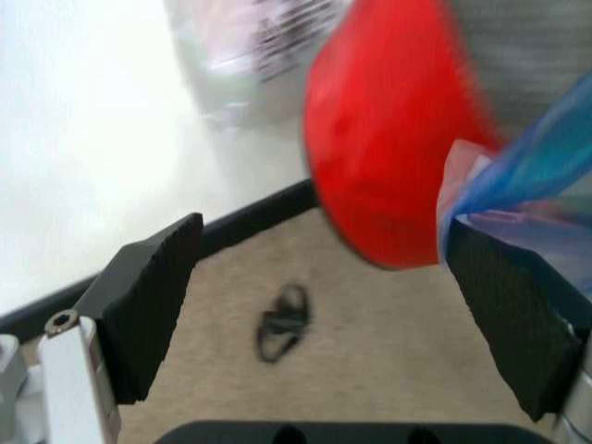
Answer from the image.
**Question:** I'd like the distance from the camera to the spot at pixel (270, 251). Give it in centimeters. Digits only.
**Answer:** 50.8

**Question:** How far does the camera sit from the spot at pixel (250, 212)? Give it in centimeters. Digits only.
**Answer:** 50.8

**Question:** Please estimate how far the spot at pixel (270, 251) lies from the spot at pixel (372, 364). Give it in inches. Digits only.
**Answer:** 8.2

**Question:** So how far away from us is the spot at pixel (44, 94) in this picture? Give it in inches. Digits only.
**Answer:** 12.4

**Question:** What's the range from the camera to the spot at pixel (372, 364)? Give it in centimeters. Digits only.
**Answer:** 40.6

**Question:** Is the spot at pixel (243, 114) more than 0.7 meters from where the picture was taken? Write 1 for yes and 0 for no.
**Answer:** 0

